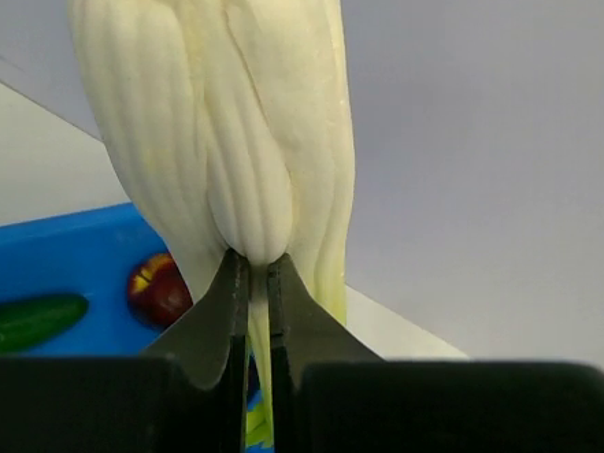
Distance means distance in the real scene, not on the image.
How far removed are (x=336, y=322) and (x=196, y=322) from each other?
0.081 ft

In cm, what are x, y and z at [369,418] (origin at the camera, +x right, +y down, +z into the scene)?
(0.4, 1.1, 3.2)

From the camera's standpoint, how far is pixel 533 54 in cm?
38.2

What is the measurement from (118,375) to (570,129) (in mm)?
459

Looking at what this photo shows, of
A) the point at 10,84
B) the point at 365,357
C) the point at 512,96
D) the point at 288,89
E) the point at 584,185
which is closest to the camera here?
the point at 365,357

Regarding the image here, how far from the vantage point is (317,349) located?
3.26 inches

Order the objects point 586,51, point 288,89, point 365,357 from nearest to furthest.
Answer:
1. point 365,357
2. point 288,89
3. point 586,51

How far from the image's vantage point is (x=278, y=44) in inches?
3.87

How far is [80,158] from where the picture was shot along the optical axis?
0.56 m

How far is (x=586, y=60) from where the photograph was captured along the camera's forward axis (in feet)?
1.24

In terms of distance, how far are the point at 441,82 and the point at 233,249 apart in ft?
1.09

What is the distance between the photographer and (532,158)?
1.496 feet

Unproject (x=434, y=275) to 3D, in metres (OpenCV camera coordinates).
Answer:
(0.150, 0.056, 0.621)

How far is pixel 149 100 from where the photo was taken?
0.10 m

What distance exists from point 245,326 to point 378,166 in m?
0.43

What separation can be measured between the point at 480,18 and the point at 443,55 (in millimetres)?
38

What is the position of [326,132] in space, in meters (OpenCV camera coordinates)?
(0.005, -0.021, 0.116)

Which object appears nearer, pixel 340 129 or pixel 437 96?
pixel 340 129

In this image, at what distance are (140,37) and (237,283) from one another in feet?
0.18

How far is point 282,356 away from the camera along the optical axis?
0.259ft

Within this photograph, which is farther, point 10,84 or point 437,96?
point 10,84

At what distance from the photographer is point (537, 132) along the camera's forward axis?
0.43m

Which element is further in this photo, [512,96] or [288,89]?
[512,96]
